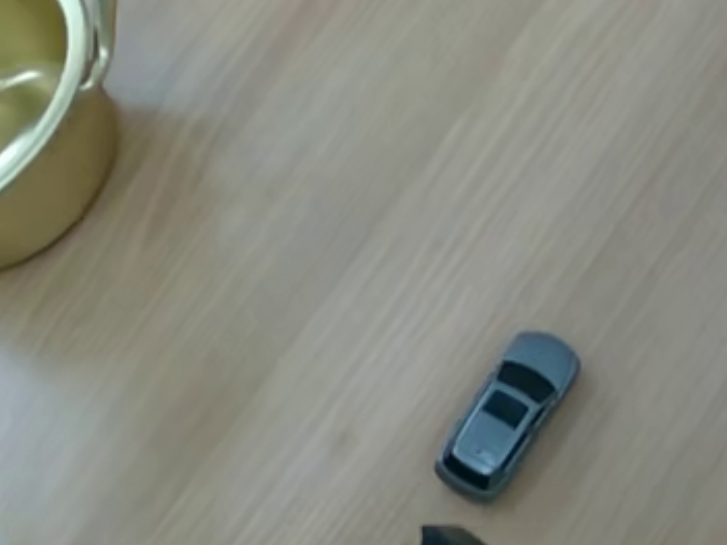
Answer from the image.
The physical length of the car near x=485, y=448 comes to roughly 0.07 m.
